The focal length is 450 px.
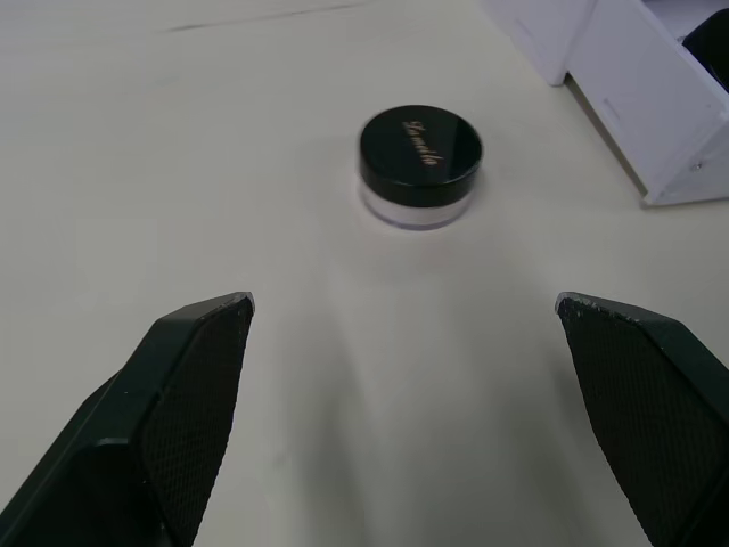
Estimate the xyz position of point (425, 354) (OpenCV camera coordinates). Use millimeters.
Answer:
(22, 29, 159)

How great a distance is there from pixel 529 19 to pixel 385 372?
0.221 meters

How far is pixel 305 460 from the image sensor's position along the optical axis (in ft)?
0.455

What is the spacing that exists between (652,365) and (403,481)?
0.089 meters

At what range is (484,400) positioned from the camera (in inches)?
5.73

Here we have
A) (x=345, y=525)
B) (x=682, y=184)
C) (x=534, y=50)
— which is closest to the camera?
(x=345, y=525)

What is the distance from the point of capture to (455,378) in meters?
0.152

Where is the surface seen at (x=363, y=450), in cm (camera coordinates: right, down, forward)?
(0.0, 5.6, 14.1)

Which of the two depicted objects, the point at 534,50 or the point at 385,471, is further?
the point at 534,50

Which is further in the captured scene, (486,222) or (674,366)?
(486,222)

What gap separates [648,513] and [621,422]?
1.4 cm

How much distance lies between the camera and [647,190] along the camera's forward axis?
0.671ft

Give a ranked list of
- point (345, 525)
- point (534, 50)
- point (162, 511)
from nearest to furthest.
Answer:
point (162, 511) → point (345, 525) → point (534, 50)

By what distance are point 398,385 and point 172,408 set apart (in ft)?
0.329

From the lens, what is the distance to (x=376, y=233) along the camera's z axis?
0.193m

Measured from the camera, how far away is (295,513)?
0.130 metres

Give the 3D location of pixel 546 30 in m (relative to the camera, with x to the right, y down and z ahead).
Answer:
(0.100, -0.132, 0.243)

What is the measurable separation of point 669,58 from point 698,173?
48mm

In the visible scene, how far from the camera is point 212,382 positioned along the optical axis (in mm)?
75

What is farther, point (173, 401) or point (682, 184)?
point (682, 184)

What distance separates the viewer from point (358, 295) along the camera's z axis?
0.174m

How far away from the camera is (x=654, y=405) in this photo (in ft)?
0.224
